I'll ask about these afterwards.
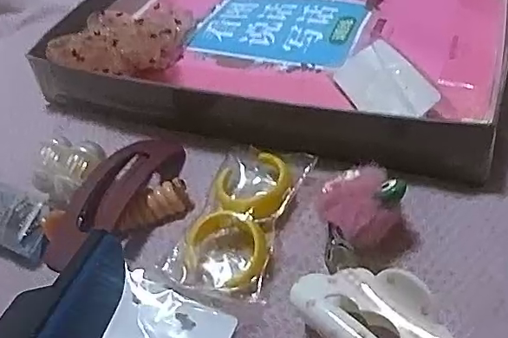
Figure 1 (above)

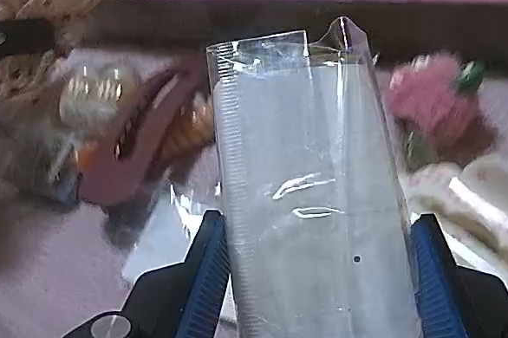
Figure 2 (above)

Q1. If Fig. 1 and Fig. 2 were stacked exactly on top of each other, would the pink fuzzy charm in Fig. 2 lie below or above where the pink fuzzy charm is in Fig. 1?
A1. above

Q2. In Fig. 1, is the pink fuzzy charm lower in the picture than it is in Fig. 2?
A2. yes

